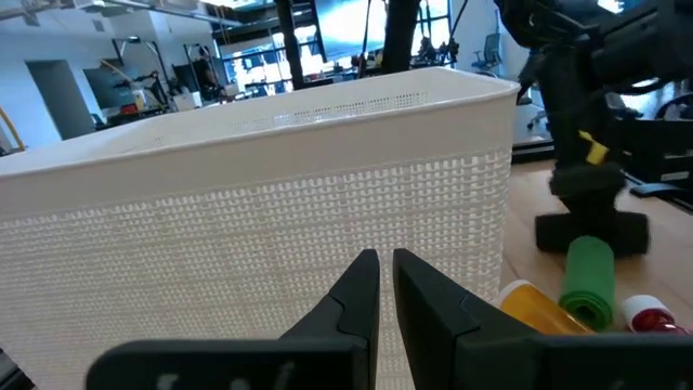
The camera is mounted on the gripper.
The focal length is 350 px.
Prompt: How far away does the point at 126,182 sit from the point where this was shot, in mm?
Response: About 173mm from the camera.

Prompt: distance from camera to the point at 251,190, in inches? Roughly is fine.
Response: That's 7in.

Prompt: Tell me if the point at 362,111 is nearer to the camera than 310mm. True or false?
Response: False.

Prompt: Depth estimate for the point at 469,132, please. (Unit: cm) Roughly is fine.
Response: Roughly 16cm.

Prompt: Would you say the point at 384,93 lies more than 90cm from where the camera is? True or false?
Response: False.

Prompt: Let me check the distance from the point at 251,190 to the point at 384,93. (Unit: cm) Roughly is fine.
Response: About 27cm.

